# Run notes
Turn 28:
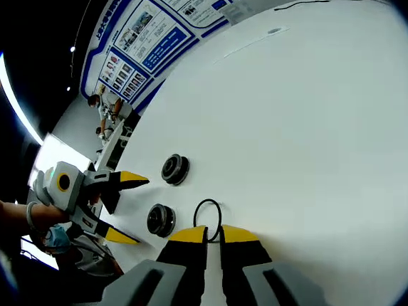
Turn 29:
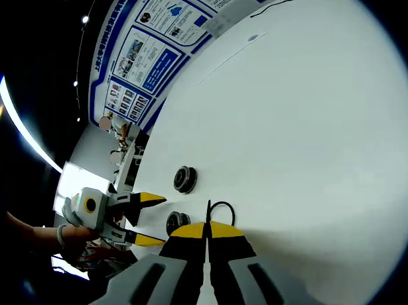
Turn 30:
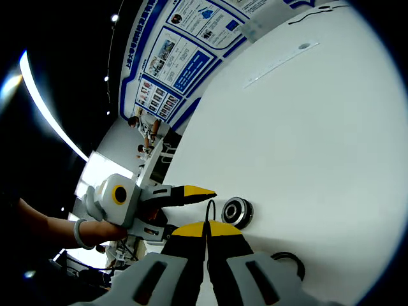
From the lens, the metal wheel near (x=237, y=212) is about 155 millimeters away.
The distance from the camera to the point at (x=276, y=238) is 112 millimeters.
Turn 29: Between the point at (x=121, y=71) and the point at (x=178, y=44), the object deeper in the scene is the point at (x=121, y=71).
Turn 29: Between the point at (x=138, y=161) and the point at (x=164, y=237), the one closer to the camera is the point at (x=164, y=237).
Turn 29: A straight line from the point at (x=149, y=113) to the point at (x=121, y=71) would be 1255 millimeters long.
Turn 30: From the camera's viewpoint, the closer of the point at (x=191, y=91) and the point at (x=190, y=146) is the point at (x=190, y=146).
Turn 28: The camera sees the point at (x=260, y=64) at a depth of 228 millimeters.
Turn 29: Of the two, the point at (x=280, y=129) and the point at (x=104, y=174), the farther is the point at (x=104, y=174).
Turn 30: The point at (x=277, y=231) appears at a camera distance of 115 millimeters.
